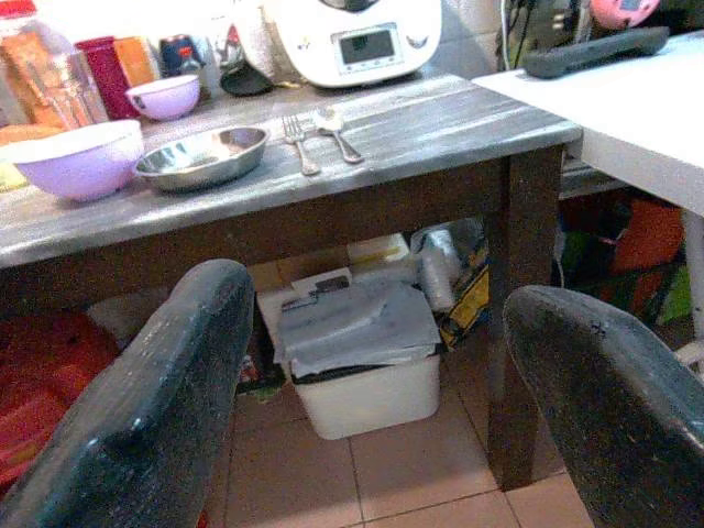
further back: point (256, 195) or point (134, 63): point (134, 63)
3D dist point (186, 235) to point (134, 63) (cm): 63.8
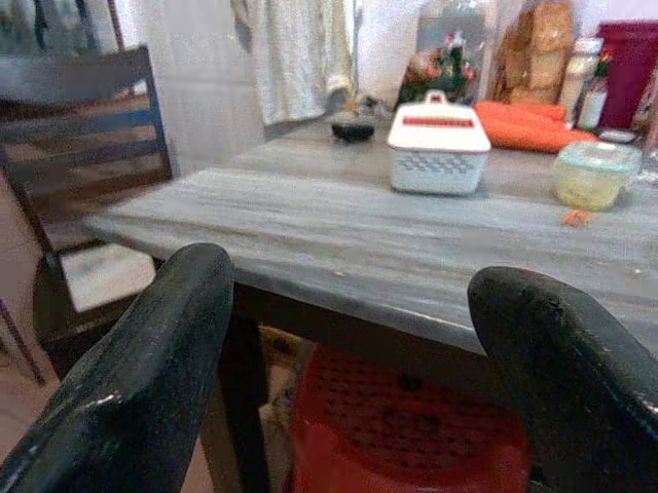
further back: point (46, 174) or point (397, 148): point (46, 174)
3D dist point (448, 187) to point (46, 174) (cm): 94.8
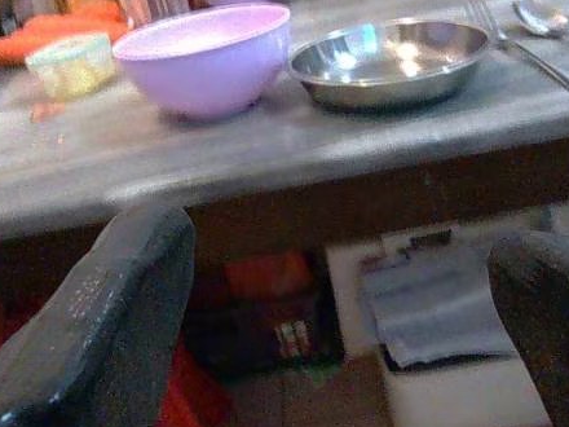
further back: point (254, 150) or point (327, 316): point (327, 316)
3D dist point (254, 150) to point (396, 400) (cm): 65.0
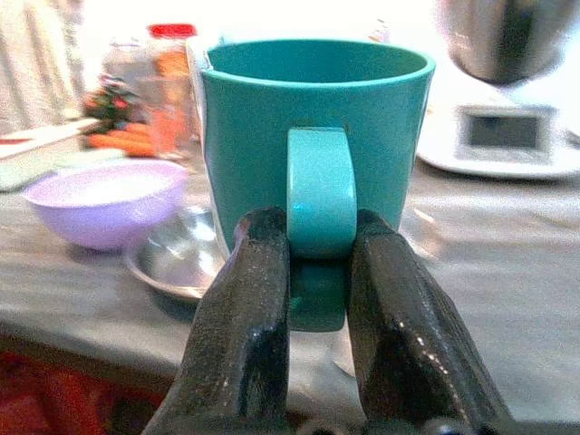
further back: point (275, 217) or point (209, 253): point (209, 253)
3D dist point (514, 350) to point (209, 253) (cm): 24.7
